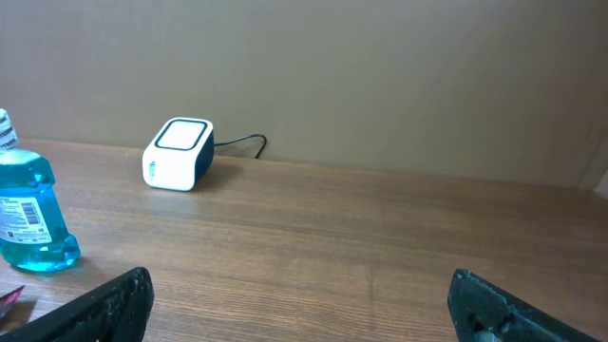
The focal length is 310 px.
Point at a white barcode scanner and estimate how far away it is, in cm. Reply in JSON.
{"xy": [178, 153], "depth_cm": 49.4}
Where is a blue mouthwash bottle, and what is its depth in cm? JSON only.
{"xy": [39, 246], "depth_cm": 32.1}
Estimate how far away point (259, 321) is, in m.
0.299
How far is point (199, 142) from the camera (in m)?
0.518
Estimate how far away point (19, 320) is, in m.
0.282
